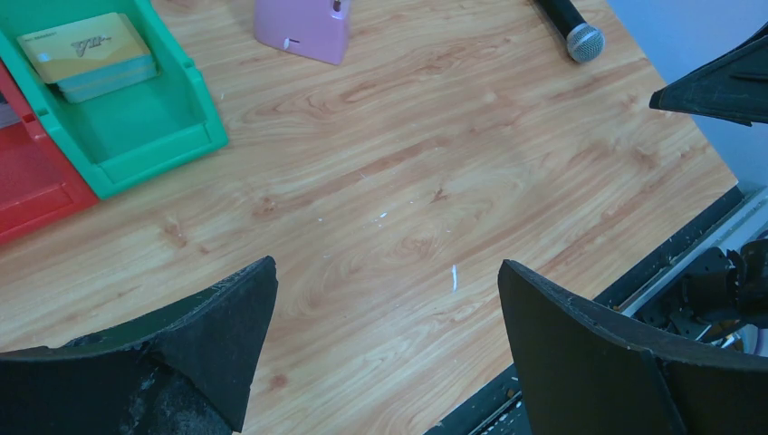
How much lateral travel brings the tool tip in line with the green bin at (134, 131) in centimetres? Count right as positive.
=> -25.4
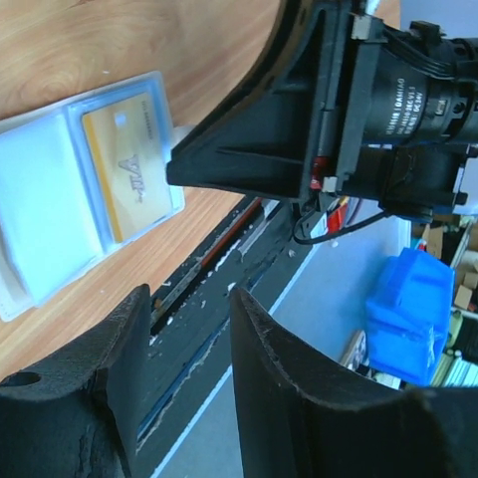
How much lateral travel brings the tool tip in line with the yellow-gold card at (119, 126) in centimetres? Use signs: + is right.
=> -4.5
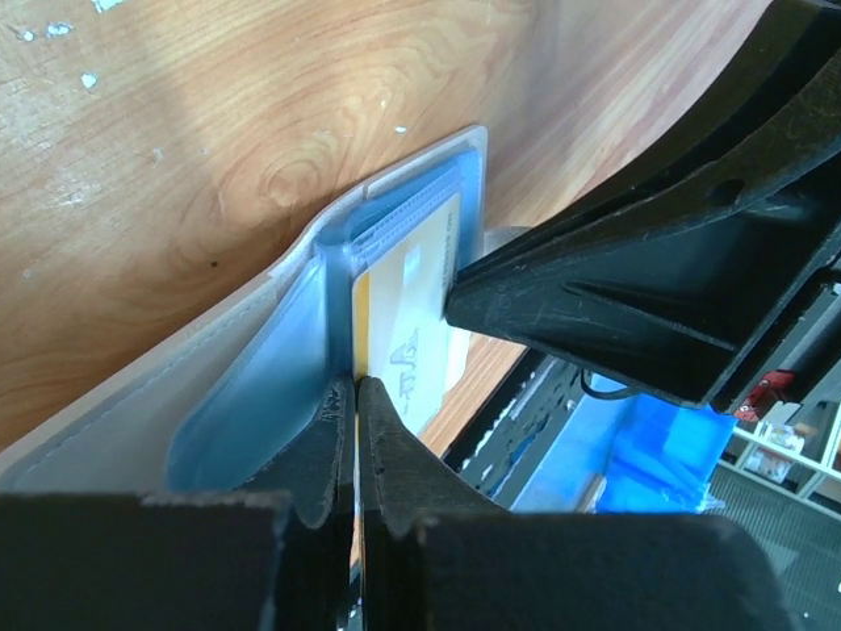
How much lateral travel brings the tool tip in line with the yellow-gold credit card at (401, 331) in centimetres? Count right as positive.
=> 1.2
